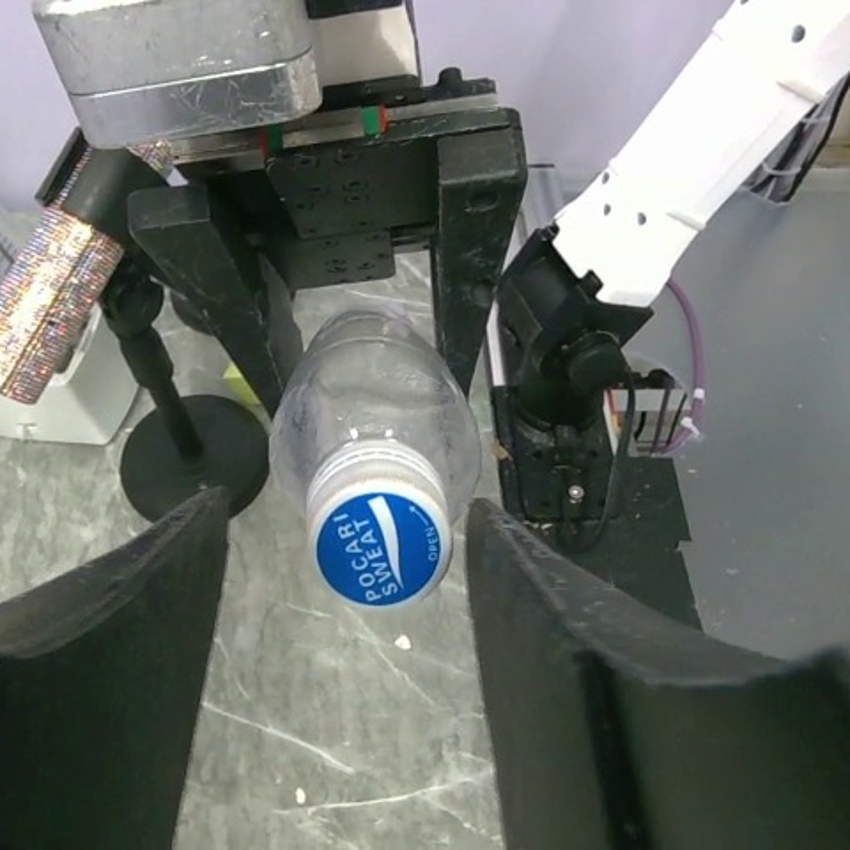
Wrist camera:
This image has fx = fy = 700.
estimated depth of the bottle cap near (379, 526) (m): 0.136
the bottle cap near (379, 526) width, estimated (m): 0.028
